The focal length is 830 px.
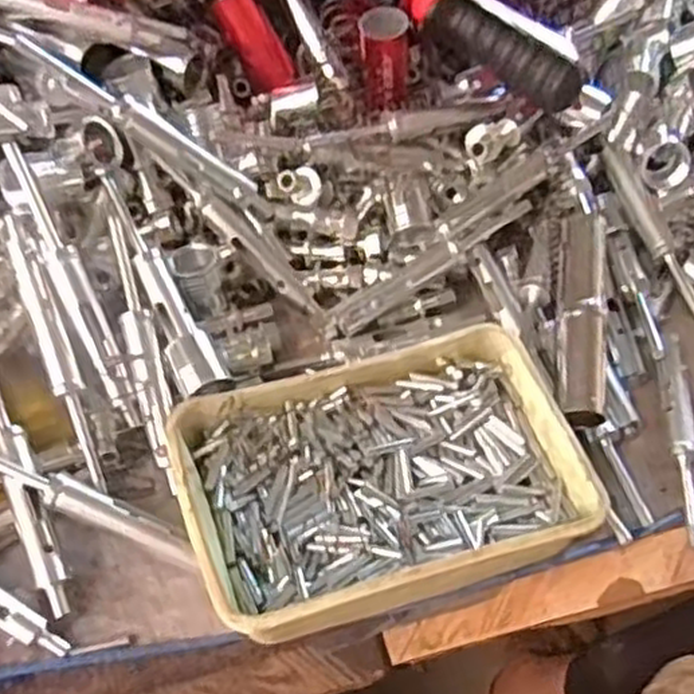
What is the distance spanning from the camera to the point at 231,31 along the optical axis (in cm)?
56.4

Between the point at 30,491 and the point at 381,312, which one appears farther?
the point at 381,312

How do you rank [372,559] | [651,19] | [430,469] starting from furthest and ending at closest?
[651,19]
[430,469]
[372,559]

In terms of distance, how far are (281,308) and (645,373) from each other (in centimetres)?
22.8

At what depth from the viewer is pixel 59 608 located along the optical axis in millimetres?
398

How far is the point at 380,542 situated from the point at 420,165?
0.259m

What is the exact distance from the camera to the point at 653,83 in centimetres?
58.5

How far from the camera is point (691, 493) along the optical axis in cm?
43.9

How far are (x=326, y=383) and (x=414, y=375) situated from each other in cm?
5.1

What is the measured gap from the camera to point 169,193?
1.740 ft

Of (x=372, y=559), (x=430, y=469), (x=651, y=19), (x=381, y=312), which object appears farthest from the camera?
(x=651, y=19)

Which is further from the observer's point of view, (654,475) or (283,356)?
(283,356)

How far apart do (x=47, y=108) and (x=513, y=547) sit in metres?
0.343

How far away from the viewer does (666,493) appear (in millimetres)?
450

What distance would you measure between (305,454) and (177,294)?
11.8 cm

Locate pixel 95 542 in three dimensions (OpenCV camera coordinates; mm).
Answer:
(-134, 105, 438)

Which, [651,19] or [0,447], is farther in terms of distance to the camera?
[651,19]

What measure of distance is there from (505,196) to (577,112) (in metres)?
0.088

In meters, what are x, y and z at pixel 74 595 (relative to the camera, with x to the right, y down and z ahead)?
(-0.138, 0.126, 0.413)

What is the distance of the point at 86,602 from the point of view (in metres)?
0.412

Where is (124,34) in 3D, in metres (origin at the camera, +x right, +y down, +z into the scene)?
(-0.126, -0.174, 0.516)

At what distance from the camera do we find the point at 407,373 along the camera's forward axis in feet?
1.562

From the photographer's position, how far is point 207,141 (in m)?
0.527
